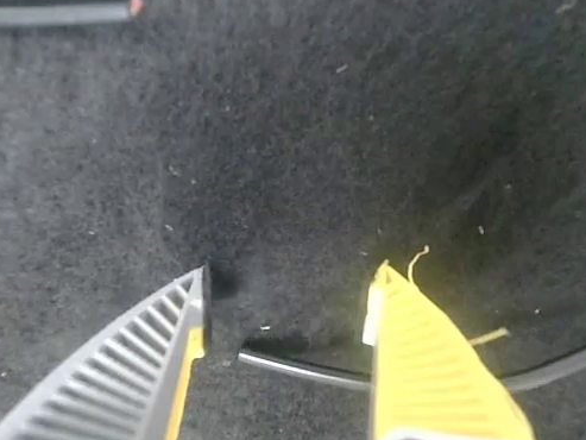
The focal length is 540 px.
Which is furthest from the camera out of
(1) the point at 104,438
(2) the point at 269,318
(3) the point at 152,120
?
(2) the point at 269,318

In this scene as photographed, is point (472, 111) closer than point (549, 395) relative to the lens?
Yes

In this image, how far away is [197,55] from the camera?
10.2 centimetres

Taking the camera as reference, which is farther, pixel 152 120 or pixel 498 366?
pixel 498 366

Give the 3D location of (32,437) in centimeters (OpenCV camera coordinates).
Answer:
(-3.9, 3.2, 7.9)

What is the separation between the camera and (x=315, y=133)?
111 millimetres

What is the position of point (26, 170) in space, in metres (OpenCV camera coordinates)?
(-0.055, -0.010, 0.109)

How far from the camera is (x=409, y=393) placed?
90mm

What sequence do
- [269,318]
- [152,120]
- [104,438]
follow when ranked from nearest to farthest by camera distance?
[104,438], [152,120], [269,318]

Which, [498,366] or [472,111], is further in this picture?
[498,366]

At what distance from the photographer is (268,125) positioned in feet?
0.359

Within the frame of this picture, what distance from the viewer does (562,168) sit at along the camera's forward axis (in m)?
0.117

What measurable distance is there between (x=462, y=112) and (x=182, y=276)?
0.220 feet

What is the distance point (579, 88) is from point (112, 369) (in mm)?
103

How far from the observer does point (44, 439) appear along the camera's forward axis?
79 millimetres

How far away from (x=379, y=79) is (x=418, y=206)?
0.030 metres

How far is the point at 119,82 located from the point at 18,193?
3.3cm

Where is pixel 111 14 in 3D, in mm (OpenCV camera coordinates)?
(-34, -38, 98)

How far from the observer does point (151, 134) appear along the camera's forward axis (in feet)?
0.350

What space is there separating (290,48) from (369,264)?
51mm

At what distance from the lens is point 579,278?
13.1 cm

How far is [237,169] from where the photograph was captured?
11.2 cm
